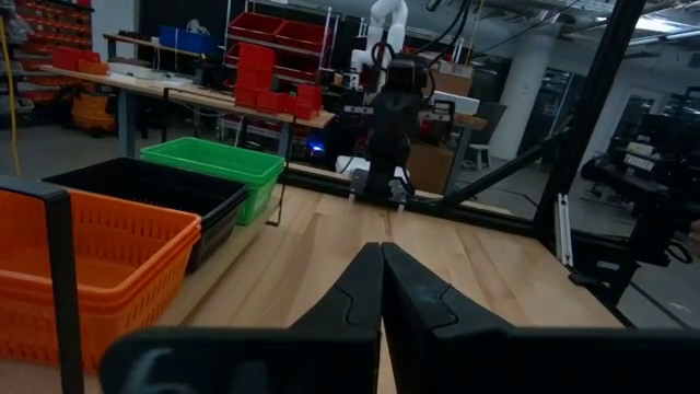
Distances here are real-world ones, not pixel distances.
Distance (point (468, 229), point (438, 104))	29.4 centimetres
Euclidean distance point (194, 232) to point (673, 234)	94.2 centimetres
sensor-to-point (468, 229) distance	74.6 centimetres
point (120, 152) → point (80, 151) length	62.2 centimetres
depth at point (515, 36)	429.5 centimetres
point (194, 232) observed depth	27.8 centimetres
point (120, 152) z-depth	283.4 centimetres
